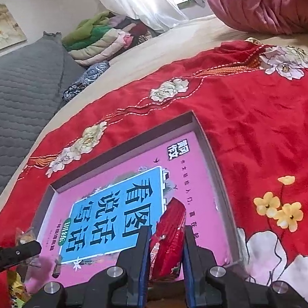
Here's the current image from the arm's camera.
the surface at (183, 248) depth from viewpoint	0.092 m
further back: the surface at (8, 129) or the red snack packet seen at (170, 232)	the surface at (8, 129)
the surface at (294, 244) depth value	0.118 m
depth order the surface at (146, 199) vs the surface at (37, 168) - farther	the surface at (37, 168)
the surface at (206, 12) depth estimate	2.190 m
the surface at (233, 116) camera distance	0.266 m
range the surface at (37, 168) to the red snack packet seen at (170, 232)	0.569 m
